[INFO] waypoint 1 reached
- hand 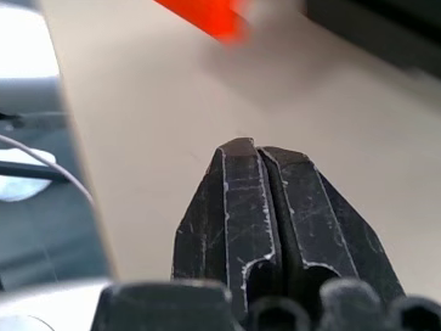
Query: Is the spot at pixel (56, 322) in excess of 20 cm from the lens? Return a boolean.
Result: True
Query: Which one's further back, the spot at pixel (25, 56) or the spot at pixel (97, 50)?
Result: The spot at pixel (25, 56)
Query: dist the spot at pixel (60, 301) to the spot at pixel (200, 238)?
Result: 24.4 cm
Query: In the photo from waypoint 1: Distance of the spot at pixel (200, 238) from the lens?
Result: 6.9 cm
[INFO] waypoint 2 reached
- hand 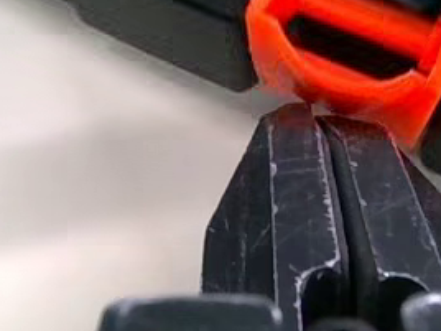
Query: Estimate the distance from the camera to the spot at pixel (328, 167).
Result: 7.6 cm
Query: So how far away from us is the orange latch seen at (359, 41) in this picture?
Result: 8.8 cm
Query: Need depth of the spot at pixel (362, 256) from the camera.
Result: 6.3 cm
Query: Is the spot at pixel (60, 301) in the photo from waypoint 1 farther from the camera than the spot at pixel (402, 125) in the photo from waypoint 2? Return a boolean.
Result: True
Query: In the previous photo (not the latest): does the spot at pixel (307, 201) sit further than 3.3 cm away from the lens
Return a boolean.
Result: True
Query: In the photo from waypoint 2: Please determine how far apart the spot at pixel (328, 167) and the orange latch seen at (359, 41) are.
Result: 2.1 cm
